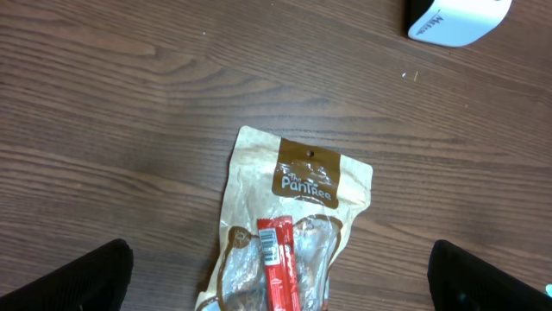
Estimate the true distance between the spot at pixel (475, 276) and the spot at pixel (385, 58). [millimetres] Roughly is fine. Write numbers in words. three hundred thirteen millimetres
depth of the spot at pixel (248, 129) relative to the spot at pixel (475, 276), how much more
[millimetres] Roughly is fine. Write numbers in words. two hundred twenty-five millimetres
How far apart, point to point, are the spot at pixel (335, 35) and the spot at pixel (36, 247)? [millimetres] Roughly is fine. Write numbers in words. three hundred sixty-one millimetres
